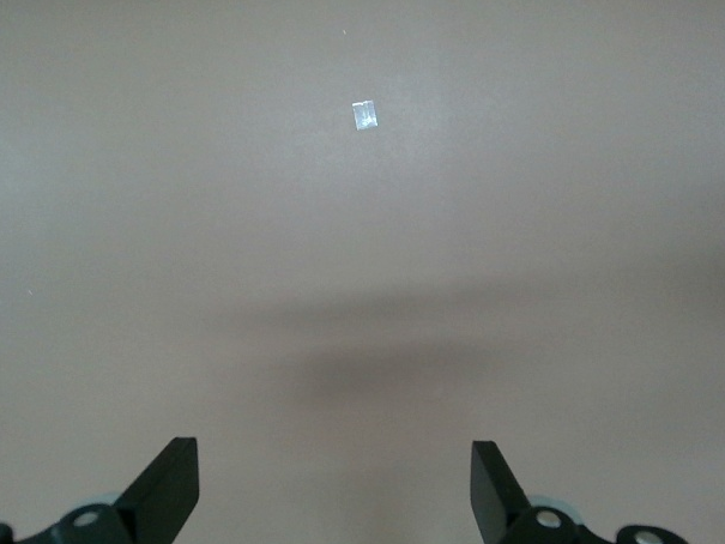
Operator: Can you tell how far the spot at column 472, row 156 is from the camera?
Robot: 53.3 cm
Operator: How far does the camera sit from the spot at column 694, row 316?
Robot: 55.8 cm
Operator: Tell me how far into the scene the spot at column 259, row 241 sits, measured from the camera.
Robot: 56.4 cm
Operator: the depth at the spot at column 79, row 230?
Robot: 57.1 cm
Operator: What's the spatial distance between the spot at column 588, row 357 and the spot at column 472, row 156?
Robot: 28.8 cm
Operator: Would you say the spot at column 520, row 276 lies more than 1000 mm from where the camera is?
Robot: no
